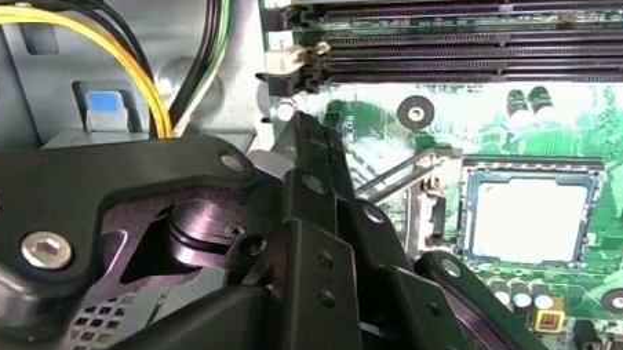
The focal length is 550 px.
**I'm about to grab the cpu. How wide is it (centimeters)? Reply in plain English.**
About 3.9 cm.

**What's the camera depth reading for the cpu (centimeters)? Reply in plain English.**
Estimated at 18.2 cm.

